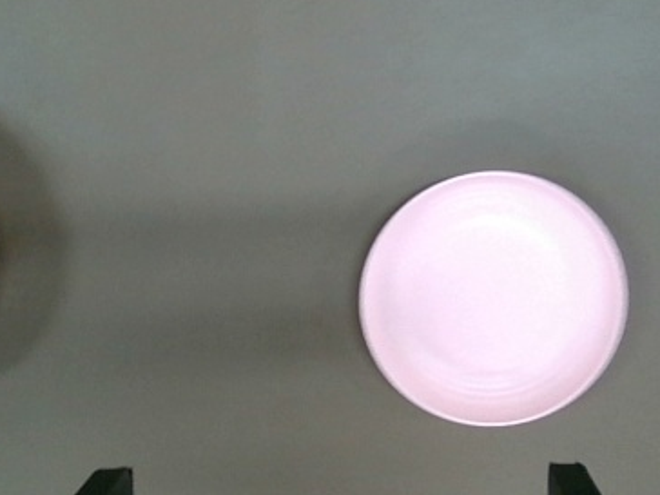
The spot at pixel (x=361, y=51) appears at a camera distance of 52 centimeters.
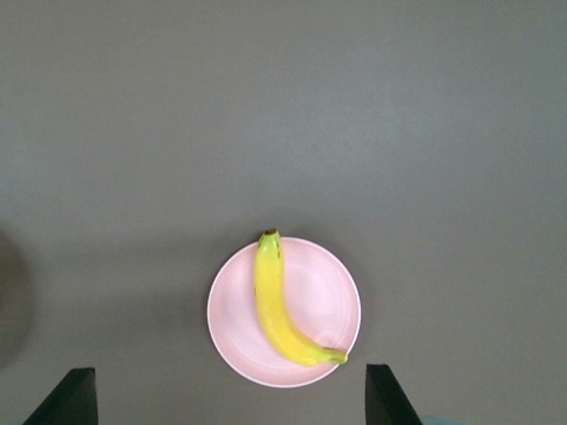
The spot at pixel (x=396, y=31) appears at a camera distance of 59 centimeters.
